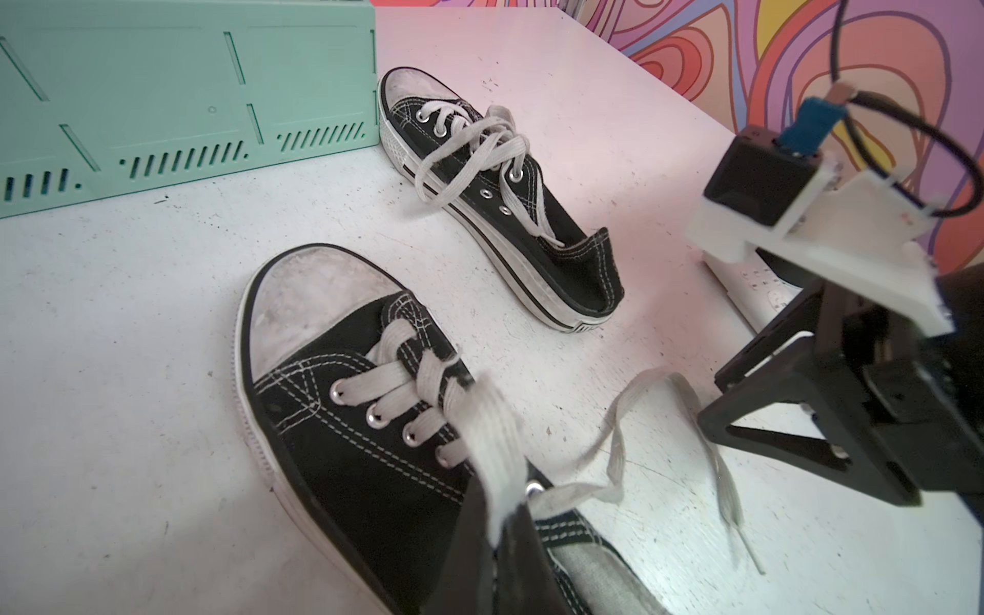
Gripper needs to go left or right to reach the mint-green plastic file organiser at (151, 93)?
It's left for the mint-green plastic file organiser at (151, 93).
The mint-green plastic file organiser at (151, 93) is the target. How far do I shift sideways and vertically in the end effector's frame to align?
The alignment correction needed for the mint-green plastic file organiser at (151, 93) in the tool frame is 17.5 cm to the left and 9.8 cm up.
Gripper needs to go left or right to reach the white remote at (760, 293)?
It's right for the white remote at (760, 293).
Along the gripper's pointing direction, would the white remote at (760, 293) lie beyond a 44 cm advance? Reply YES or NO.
NO
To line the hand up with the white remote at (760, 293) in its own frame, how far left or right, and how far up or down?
The in-plane displacement from the gripper axis to the white remote at (760, 293) amounts to 20.9 cm to the right and 2.8 cm down.
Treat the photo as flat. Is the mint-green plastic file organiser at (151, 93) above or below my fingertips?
In the photo, the mint-green plastic file organiser at (151, 93) is above the fingertips.
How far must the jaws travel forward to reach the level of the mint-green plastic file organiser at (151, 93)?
Approximately 14.0 cm.
